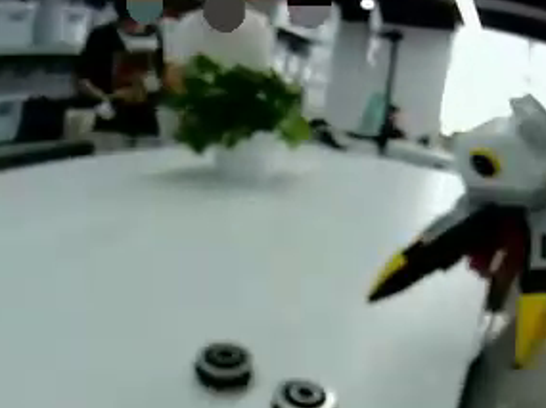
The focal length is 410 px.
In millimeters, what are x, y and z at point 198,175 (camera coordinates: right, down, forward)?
(-209, -85, 1139)

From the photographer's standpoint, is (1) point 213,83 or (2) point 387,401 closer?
(2) point 387,401

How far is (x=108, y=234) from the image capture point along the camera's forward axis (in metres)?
0.56

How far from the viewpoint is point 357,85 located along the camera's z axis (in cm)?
527.3

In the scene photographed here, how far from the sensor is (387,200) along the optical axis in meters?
1.18

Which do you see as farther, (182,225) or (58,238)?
(182,225)

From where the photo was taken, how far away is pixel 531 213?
0.28m

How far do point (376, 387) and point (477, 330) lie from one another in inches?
7.98

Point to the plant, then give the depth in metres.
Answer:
(234,106), 0.908 metres

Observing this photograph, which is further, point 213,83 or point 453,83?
point 453,83

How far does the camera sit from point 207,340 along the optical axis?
0.33 metres

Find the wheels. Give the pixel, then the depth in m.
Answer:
(223, 366), 0.269 m

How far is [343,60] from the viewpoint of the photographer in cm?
534.1

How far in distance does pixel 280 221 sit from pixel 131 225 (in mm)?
272

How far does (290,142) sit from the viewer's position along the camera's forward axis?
3.132 feet

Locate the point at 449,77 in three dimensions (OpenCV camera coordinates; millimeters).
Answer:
(2261, -1760, 4876)

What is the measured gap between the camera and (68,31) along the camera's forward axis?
6.472ft

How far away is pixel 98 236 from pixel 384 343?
415 millimetres

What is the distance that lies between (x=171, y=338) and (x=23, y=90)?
2.61 meters
